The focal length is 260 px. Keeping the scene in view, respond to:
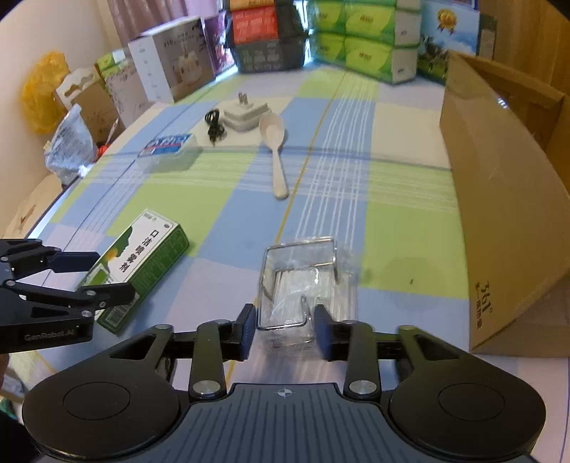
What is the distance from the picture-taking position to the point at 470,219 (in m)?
0.198

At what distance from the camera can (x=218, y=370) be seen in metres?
0.064

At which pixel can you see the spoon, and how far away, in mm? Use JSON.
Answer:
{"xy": [274, 146], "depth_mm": 327}

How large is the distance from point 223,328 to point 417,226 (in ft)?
0.674

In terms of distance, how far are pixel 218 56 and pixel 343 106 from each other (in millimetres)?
395

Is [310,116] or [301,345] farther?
[310,116]

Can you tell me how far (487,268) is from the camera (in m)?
0.151

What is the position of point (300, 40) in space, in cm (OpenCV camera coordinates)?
(4.0, -46.0, 46.6)

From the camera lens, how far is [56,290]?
123mm

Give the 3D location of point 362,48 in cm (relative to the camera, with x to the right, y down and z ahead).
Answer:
(16.3, -40.4, 42.0)

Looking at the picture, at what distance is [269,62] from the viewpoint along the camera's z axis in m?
0.511

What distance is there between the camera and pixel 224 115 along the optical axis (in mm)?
404

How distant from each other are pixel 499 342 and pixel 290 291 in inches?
5.73

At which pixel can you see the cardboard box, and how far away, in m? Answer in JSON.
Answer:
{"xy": [498, 199], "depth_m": 0.140}

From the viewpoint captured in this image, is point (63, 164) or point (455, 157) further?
point (63, 164)

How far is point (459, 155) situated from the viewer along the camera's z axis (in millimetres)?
237

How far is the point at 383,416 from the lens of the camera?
0.048 metres

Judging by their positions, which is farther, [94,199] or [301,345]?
[94,199]

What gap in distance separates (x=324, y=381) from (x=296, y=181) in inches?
8.09
